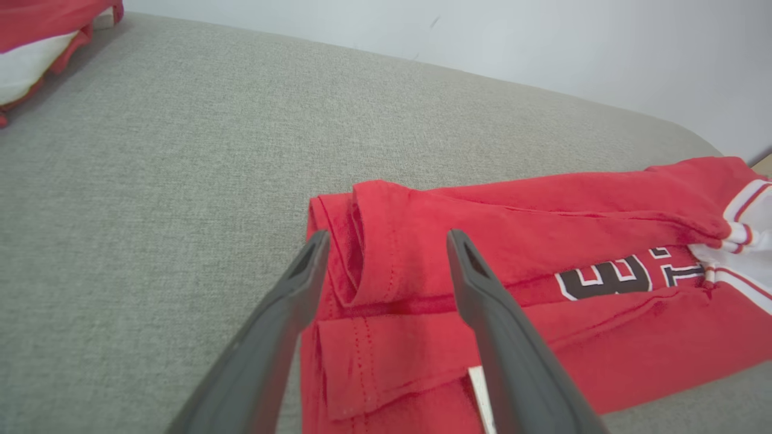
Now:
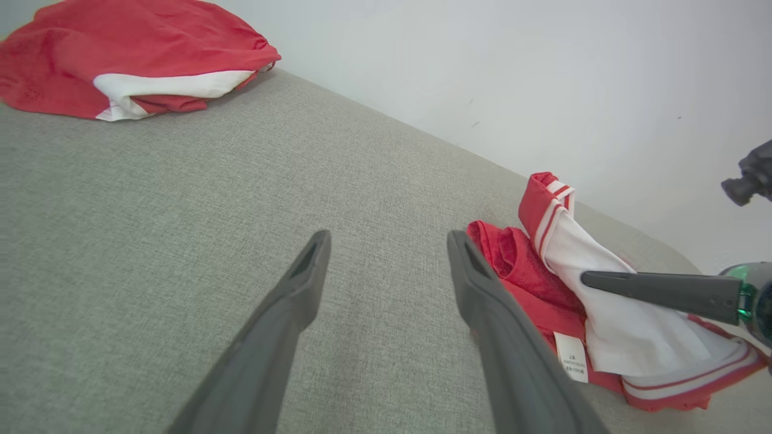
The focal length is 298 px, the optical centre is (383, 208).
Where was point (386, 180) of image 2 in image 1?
[326, 154]
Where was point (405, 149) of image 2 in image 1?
[347, 91]
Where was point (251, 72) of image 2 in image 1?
[69, 36]
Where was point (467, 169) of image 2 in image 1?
[439, 94]
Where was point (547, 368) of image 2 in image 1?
on the gripper
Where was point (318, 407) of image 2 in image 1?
out of view
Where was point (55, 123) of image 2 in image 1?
out of view
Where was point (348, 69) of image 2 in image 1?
out of view
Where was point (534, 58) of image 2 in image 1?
out of view
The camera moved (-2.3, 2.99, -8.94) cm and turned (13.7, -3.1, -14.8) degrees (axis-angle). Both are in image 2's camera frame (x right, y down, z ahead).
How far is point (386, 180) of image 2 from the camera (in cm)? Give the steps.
In image 1: (326, 154)
Lens distortion: small
Without the rotation = (326, 154) rotated by (-13.7, 3.1, 14.8) degrees = (350, 215)
Parallax in x = 350 − 386 = -36 px
Pixels from centre = 350 − 383 = -33 px
Depth = (focal length × move right − pixels from centre × move ahead) / parallax = (298 × (-2.3) − (-33) × (-8.94)) / (-36) = (-685.4 − 295.02) / (-36) = -980.42 / (-36) = 27.2 cm
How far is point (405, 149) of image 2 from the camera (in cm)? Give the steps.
In image 1: (347, 91)
Lens distortion: small
Without the rotation = (347, 91) rotated by (-13.7, 3.1, 14.8) degrees = (385, 164)
Parallax in x = 385 − 405 = -20 px
Pixels from centre = 385 − 383 = 2 px
Depth = (focal length × move right − pixels from centre × move ahead) / parallax = (298 × (-2.3) − 2 × (-8.94)) / (-20) = (-685.4 − (-17.88)) / (-20) = -667.52 / (-20) = 33.4 cm
